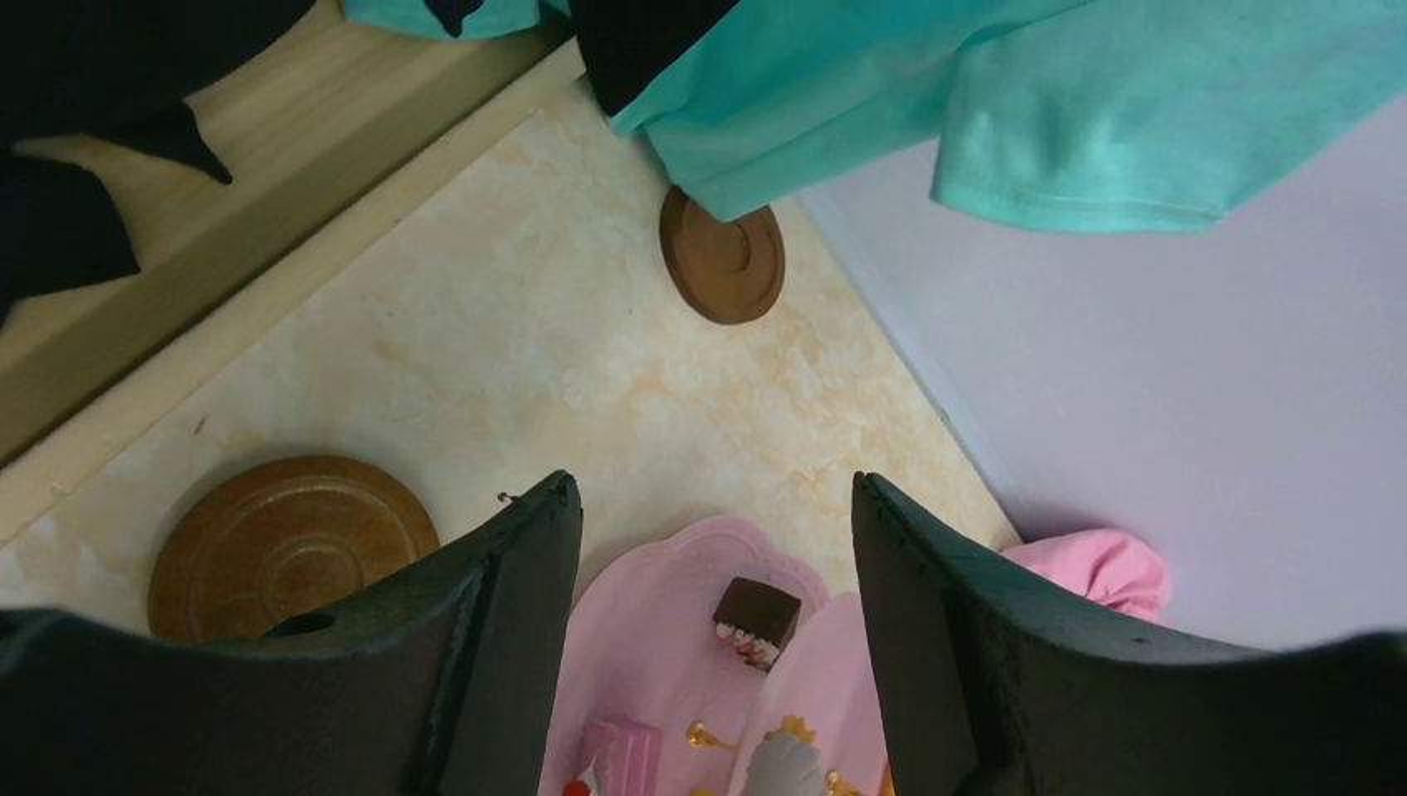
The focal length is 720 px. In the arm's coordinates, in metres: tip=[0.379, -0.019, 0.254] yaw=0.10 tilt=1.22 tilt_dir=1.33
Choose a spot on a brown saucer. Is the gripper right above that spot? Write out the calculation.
Brown saucer: at (309, 526)
Going straight down, the gripper lands at: (359, 525)
Offset right in the image ≈ -0.020 m
Offset up in the image ≈ -0.001 m
Image right, in the arm's axes = (cos(yaw), sin(yaw)) = (cos(0.10), sin(0.10)) = (0.995, 0.100)
Image up, in the arm's axes = (-sin(yaw), cos(yaw)) = (-0.100, 0.995)
Move = offset right × image right + offset up × image up = -0.020 × (0.995, 0.100) + (-0.001) × (-0.100, 0.995) = (-0.020, -0.003) m
New position = tip + move = (0.379, -0.019) + (-0.020, -0.003) = (0.359, -0.022) m
Length of the move = √((-0.020)² + (-0.003)²) = 0.02022 m
Lined up (within 0.02 m)? 0.02022 ≥ 0.02, so no
